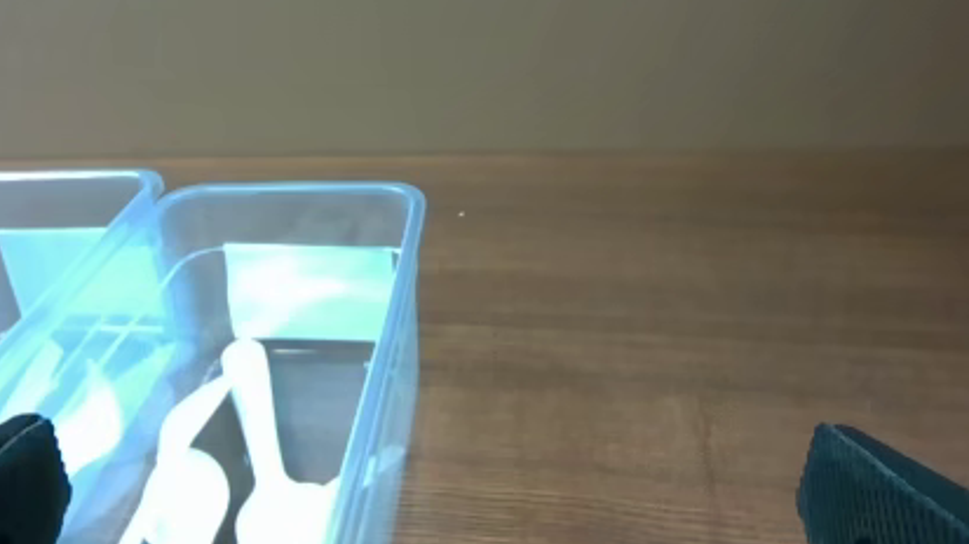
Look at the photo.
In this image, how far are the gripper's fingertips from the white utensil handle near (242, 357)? approx. 31.4 cm
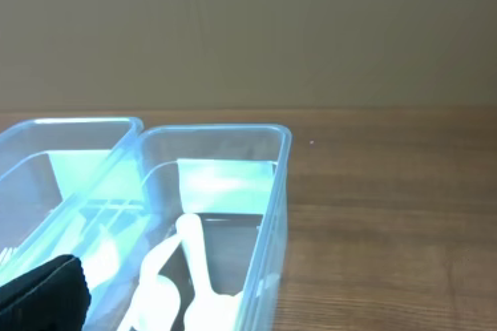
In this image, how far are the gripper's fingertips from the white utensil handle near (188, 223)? approx. 31.4 cm
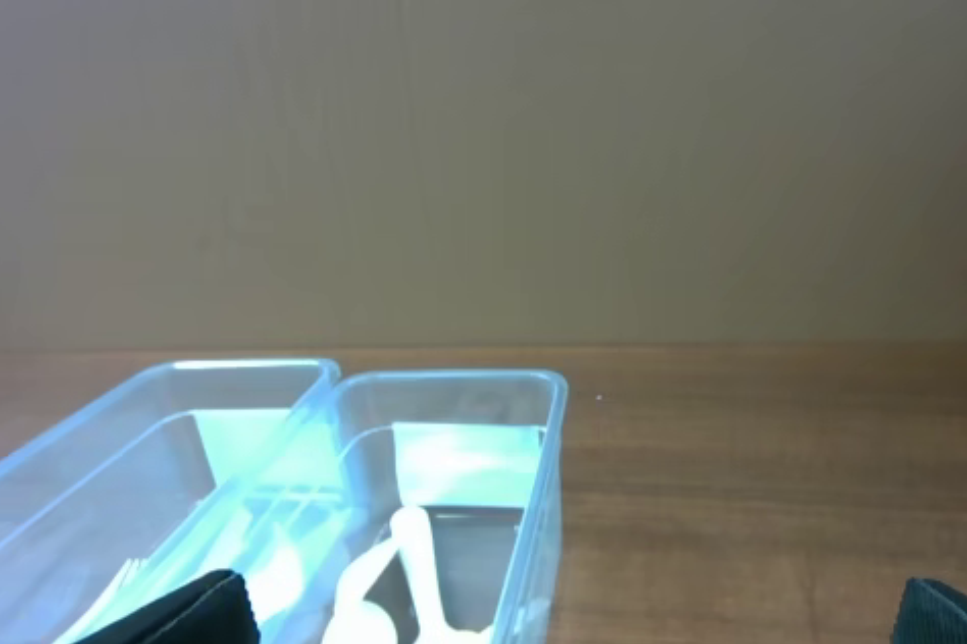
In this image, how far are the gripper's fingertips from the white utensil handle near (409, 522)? approx. 31.5 cm
